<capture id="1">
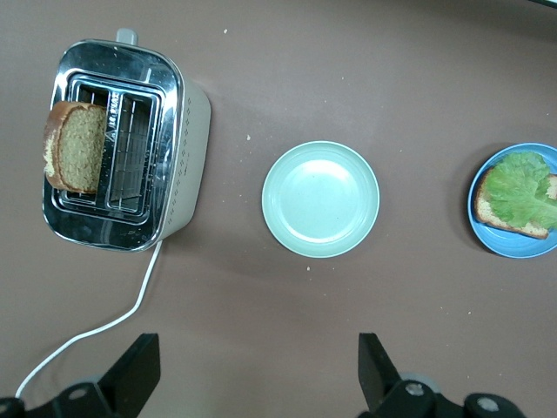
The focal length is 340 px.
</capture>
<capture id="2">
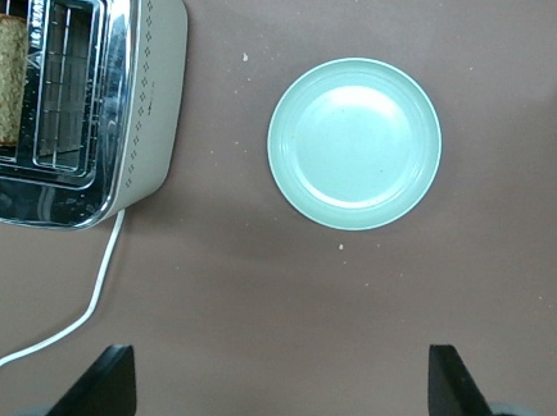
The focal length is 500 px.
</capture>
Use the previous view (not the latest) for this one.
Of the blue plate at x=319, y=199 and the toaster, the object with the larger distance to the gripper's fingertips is the blue plate.
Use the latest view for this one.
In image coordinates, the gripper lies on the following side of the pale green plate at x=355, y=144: left.
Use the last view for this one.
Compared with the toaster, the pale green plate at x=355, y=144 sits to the right in the photo.
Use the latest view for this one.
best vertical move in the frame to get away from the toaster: down
